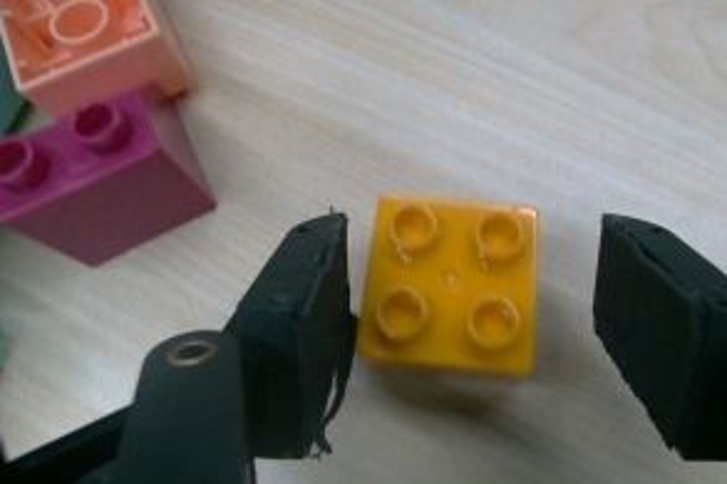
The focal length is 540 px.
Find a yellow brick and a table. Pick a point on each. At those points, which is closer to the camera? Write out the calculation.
Yellow brick: pixel (450, 284), depth ≈ 10.6 cm
Table: pixel (705, 58), depth ≈ 14.1 cm
Depths: 10.6 < 14.1
Answer: yellow brick
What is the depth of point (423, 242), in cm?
10.7
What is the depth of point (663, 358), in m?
0.07
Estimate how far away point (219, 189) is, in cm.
13.0
